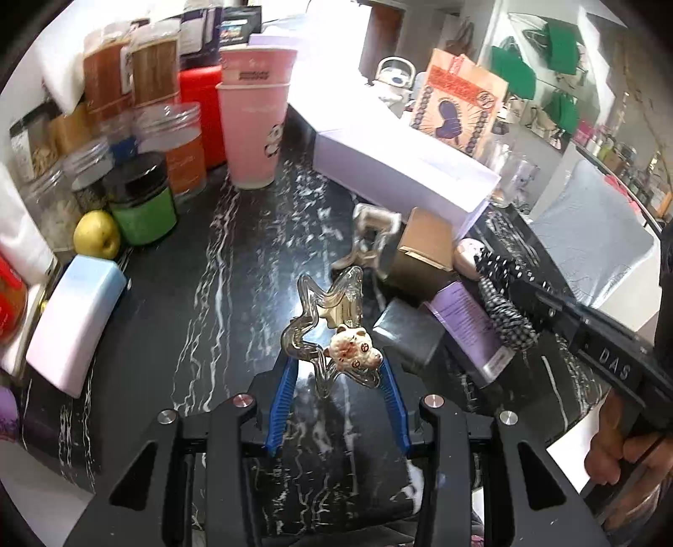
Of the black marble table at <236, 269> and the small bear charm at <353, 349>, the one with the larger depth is the black marble table.
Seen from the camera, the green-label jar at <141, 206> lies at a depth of 0.18 m.
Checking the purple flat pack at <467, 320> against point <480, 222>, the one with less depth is the purple flat pack at <467, 320>.
